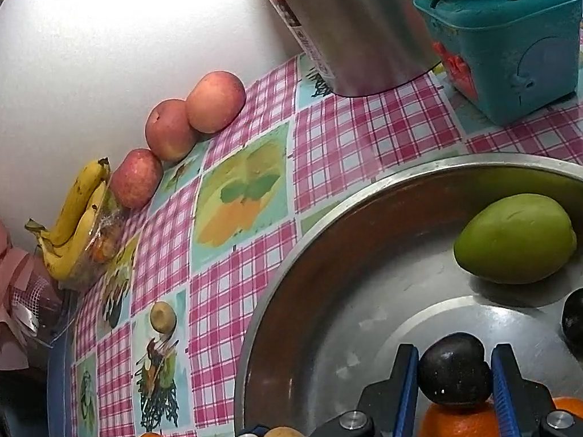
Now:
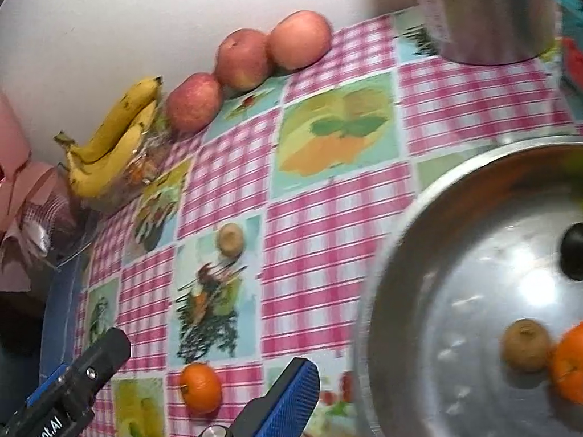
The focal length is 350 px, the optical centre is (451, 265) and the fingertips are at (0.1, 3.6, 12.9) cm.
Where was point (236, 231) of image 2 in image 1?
[164, 309]
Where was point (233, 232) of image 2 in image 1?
[161, 310]
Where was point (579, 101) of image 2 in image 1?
[472, 110]
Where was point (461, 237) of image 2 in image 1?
[342, 295]
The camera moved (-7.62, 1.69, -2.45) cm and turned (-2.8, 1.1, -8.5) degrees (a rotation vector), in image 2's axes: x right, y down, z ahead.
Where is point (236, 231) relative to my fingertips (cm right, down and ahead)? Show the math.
Match in image 1: (164, 309)
Lens distortion: too large to triangulate
Depth ≈ 23.8 cm
Right of the camera ≈ -16.9 cm
Down from the camera ≈ -2.7 cm
From the fingertips = (right, down, depth) − fingertips = (-16.9, -2.7, 23.8) − (0.1, 3.6, 12.9) = (-17.0, -6.3, 10.9) cm
Between the fingers? no
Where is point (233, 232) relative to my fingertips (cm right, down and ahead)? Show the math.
Match in image 1: (161, 310)
Lens distortion: too large to triangulate
Depth ≈ 23.5 cm
Right of the camera ≈ -17.0 cm
Down from the camera ≈ -2.6 cm
From the fingertips = (right, down, depth) − fingertips = (-17.0, -2.6, 23.5) − (0.1, 3.6, 12.9) = (-17.1, -6.2, 10.6) cm
Between the fingers? no
